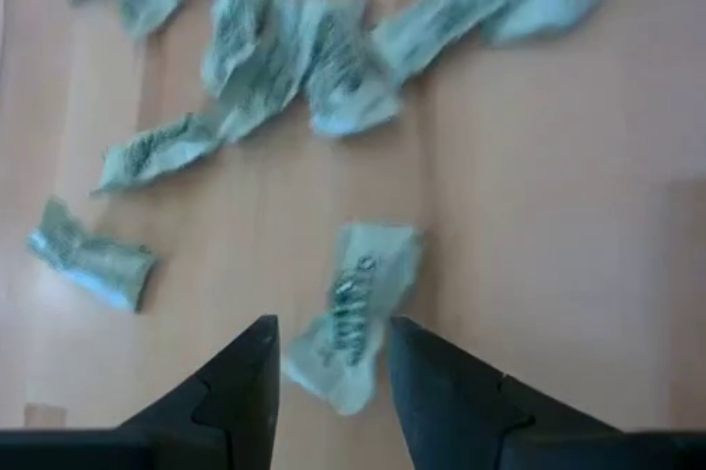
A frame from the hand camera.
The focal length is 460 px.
One person says the pale green packet located at [107, 264] is left of the green-white paper packet located at [350, 90] in the camera view; another says right. Which word did the mistaken person use: right or left?

right

Leave the leftmost of the two items and take the other. Which one gets taken, the green-white paper packet located at [350, 90] or the pale green packet located at [107, 264]?

the green-white paper packet

